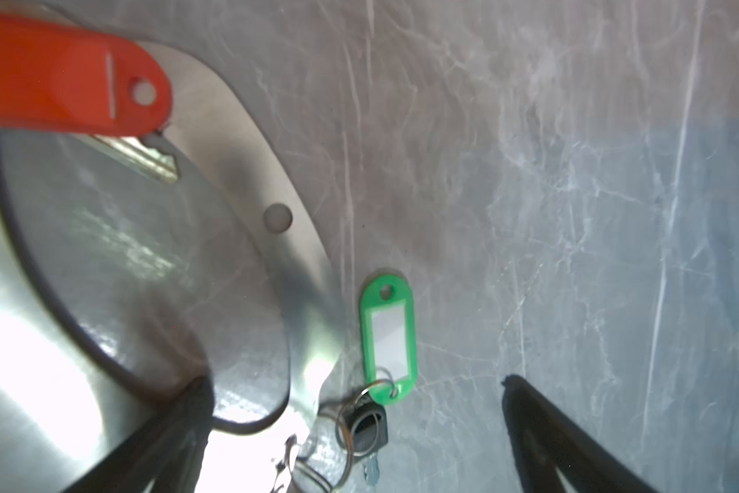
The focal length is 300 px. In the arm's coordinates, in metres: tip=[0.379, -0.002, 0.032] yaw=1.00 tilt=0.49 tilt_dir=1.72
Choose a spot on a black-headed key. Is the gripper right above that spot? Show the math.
Black-headed key: pixel (366, 426)
Going straight down, the gripper lands at: (336, 360)
Error right in the picture ≈ 0.011 m
Error up in the picture ≈ -0.028 m
Picture right, in the arm's axes = (cos(yaw), sin(yaw)) = (cos(1.00), sin(1.00)) = (0.540, 0.841)
Picture up, in the arm's axes = (-sin(yaw), cos(yaw)) = (-0.841, 0.540)
Move = error right × picture right + error up × picture up = 0.011 × (0.540, 0.841) + (-0.028) × (-0.841, 0.540) = (0.029, -0.006) m
Goal = tip + move = (0.379, -0.002) + (0.029, -0.006) = (0.408, -0.008) m
Length of the move = √(0.029² + (-0.006)²) = 0.030 m
Lined up (within 0.02 m)? 0.030 ≥ 0.02, so no
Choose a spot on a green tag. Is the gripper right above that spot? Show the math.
Green tag: pixel (388, 335)
Going straight down, the gripper lands at: (336, 360)
Error right in the picture ≈ 0.020 m
Error up in the picture ≈ 0.007 m
Picture right, in the arm's axes = (cos(yaw), sin(yaw)) = (cos(1.00), sin(1.00)) = (0.540, 0.841)
Picture up, in the arm's axes = (-sin(yaw), cos(yaw)) = (-0.841, 0.540)
Move = error right × picture right + error up × picture up = 0.020 × (0.540, 0.841) + 0.007 × (-0.841, 0.540) = (0.005, 0.021) m
Goal = tip + move = (0.379, -0.002) + (0.005, 0.021) = (0.384, 0.019) m
Length of the move = √(0.005² + 0.021²) = 0.022 m
Lined up (within 0.02 m)? 0.022 ≥ 0.02, so no
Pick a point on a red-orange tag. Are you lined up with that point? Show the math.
Red-orange tag: pixel (47, 72)
Going straight down, the gripper lands at: (336, 360)
Error right in the picture ≈ -0.071 m
Error up in the picture ≈ 0.086 m
Picture right, in the arm's axes = (cos(yaw), sin(yaw)) = (cos(1.00), sin(1.00)) = (0.540, 0.841)
Picture up, in the arm's axes = (-sin(yaw), cos(yaw)) = (-0.841, 0.540)
Move = error right × picture right + error up × picture up = -0.071 × (0.540, 0.841) + 0.086 × (-0.841, 0.540) = (-0.111, -0.013) m
Goal = tip + move = (0.379, -0.002) + (-0.111, -0.013) = (0.268, -0.015) m
Length of the move = √((-0.111)² + (-0.013)²) = 0.112 m
Lined up (within 0.02 m)? 0.112 ≥ 0.02, so no
